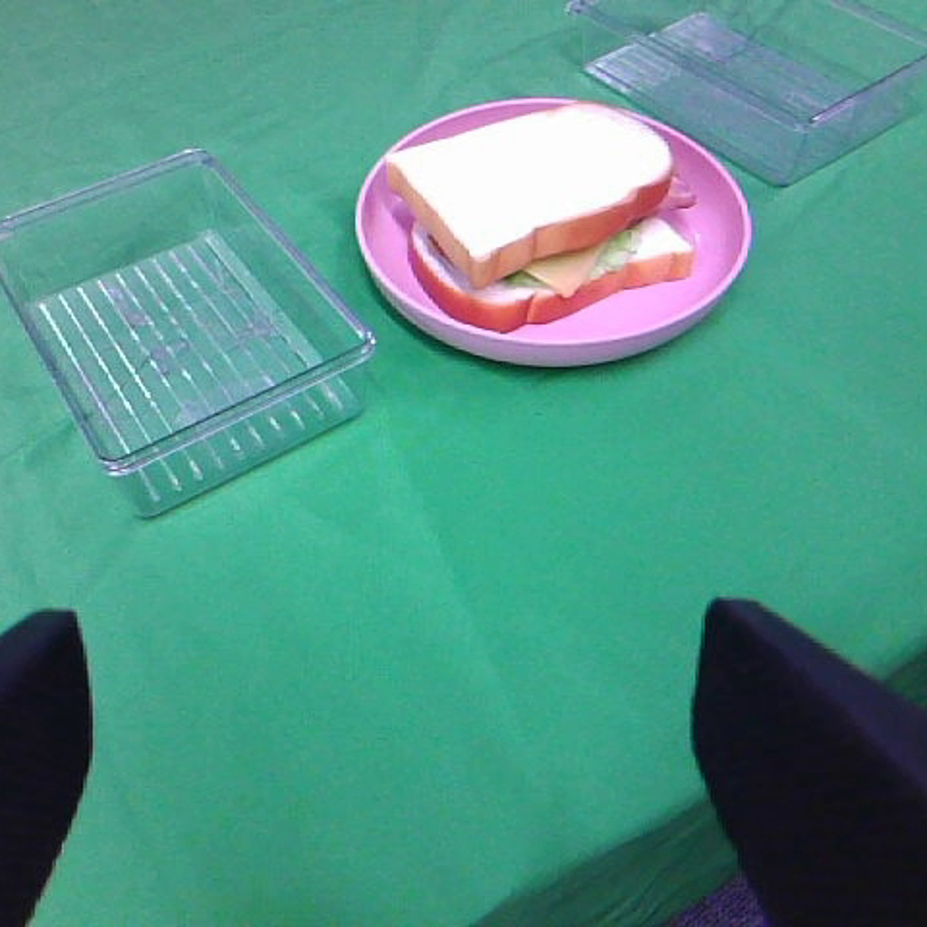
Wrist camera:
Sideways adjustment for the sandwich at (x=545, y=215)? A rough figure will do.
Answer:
Roughly 8 cm right.
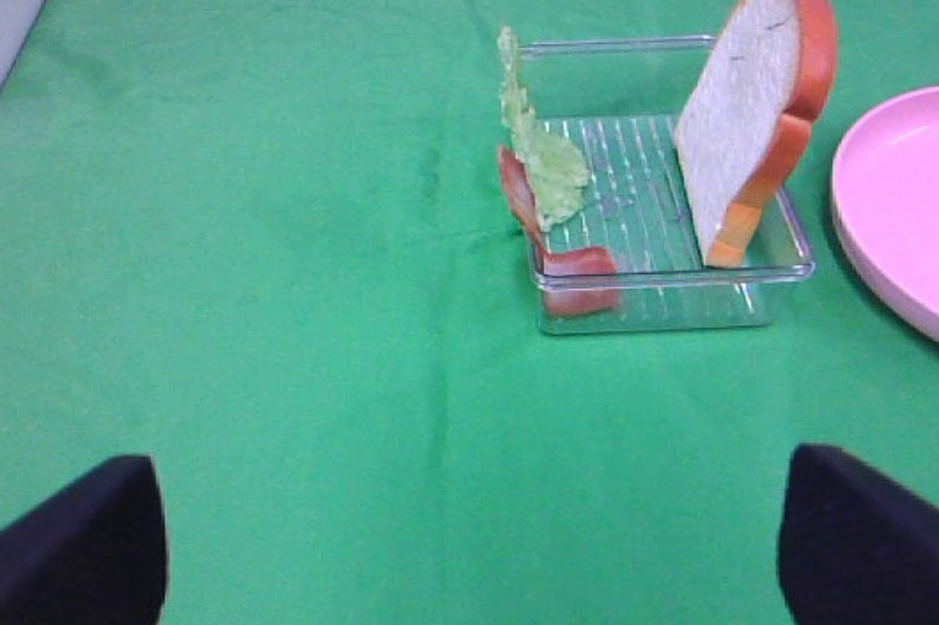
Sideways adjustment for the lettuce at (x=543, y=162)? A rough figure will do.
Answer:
Roughly 5 cm right.
